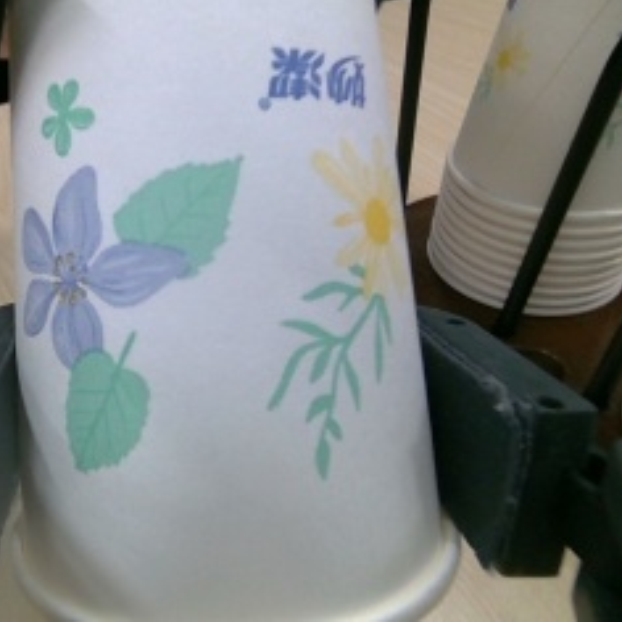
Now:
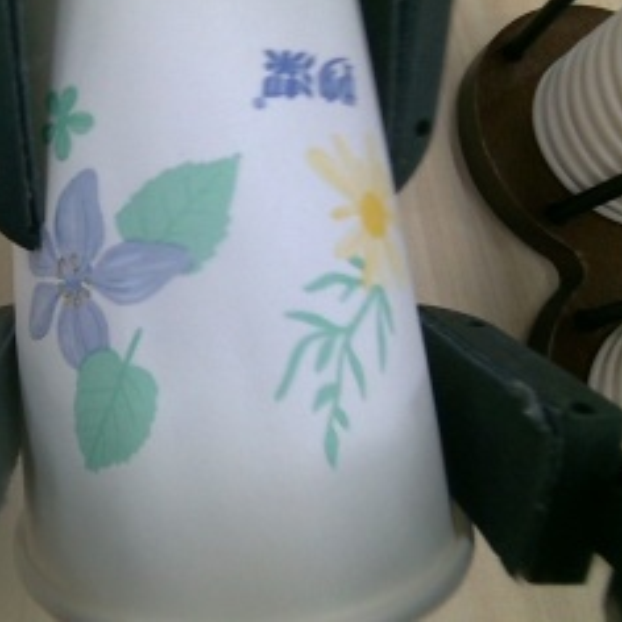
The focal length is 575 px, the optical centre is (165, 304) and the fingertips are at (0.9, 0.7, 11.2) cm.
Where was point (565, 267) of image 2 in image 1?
[545, 364]
